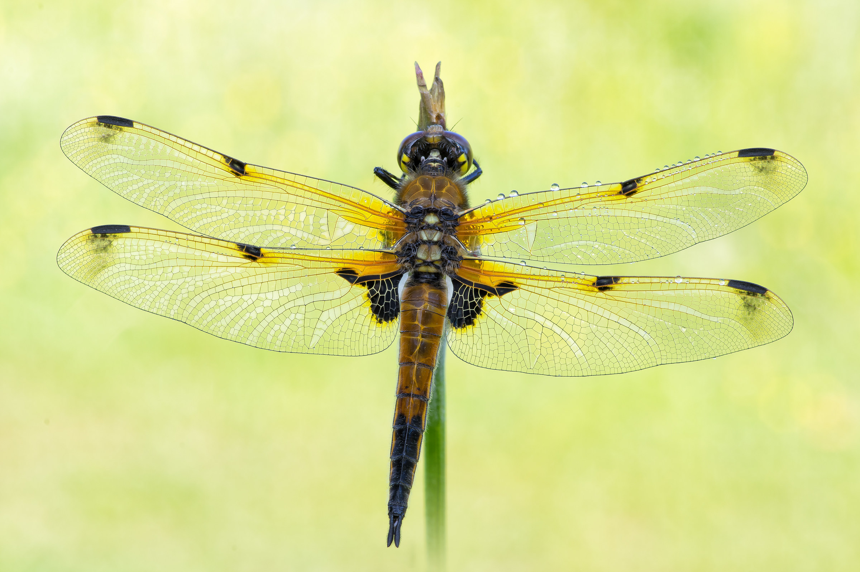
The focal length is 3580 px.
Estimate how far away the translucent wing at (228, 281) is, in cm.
37.2
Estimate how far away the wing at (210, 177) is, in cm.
37.2
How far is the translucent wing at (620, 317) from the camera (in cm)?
37.2
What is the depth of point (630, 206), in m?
0.370
